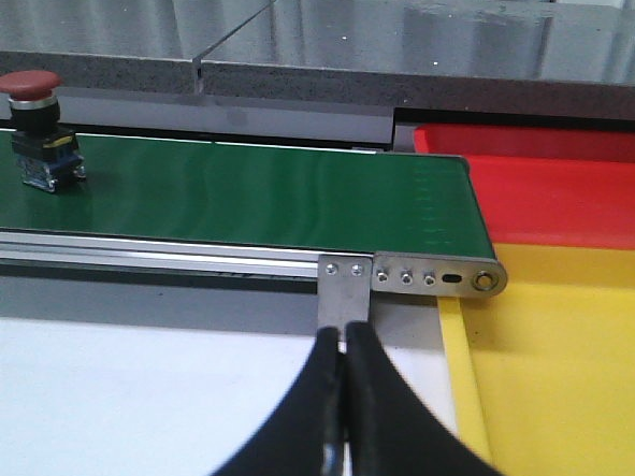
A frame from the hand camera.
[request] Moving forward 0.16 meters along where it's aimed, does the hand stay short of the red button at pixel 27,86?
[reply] Yep.
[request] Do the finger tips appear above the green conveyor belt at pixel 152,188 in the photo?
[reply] Nope.
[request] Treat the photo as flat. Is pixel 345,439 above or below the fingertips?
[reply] Below.
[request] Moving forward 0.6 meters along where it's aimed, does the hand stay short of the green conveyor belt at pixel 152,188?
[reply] Nope.
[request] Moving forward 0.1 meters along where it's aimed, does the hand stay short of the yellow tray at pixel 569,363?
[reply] Yep.
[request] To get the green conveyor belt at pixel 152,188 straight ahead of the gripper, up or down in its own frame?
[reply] down
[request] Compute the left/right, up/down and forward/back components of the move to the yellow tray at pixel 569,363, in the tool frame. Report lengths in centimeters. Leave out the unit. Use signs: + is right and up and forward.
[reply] 14, -13, 19
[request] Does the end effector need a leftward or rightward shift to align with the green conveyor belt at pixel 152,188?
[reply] left
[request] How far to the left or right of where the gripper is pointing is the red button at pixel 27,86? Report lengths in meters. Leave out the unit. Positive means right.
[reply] -0.20
